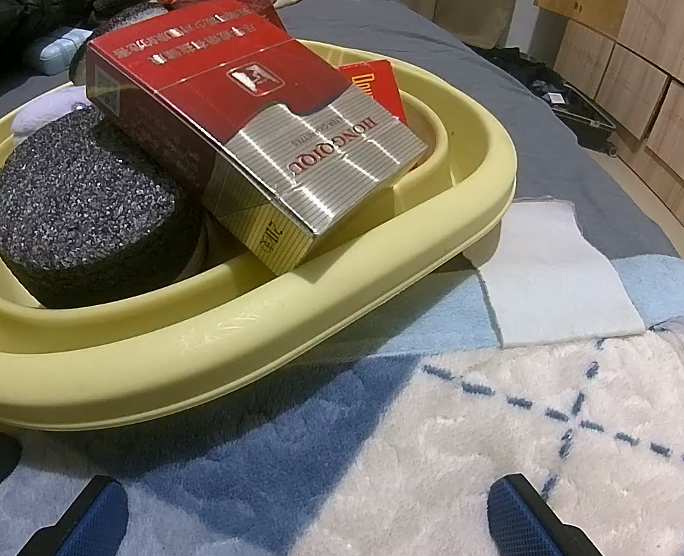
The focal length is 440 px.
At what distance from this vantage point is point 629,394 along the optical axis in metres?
0.14

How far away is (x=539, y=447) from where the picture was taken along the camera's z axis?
128 millimetres

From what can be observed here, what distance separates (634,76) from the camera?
4.362 feet

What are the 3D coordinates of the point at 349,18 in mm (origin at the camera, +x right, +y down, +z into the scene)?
(14, -312, 462)

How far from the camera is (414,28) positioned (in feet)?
1.44

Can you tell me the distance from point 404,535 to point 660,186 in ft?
5.74

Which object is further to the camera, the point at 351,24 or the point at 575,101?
the point at 575,101

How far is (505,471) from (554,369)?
0.152 ft

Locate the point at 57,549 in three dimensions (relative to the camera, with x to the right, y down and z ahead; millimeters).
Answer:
(-58, 53, 62)

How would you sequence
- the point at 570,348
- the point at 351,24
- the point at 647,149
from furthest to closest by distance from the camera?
the point at 647,149, the point at 351,24, the point at 570,348

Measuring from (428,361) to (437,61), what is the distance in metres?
0.31

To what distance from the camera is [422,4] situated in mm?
1649

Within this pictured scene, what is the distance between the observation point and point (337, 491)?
0.379ft

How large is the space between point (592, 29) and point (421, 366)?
2.08 meters

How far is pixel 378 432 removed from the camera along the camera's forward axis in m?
0.13

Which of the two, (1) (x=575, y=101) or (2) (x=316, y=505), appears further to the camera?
(1) (x=575, y=101)

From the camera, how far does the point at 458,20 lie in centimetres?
174.6

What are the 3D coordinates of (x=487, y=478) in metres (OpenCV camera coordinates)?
(0.046, 0.059, 0.119)

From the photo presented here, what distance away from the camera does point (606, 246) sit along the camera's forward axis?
0.594 ft

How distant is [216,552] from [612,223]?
223 mm

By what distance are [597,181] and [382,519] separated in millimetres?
220

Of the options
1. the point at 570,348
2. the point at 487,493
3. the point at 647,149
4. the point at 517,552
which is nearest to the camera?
the point at 517,552

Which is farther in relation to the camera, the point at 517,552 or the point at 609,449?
the point at 609,449
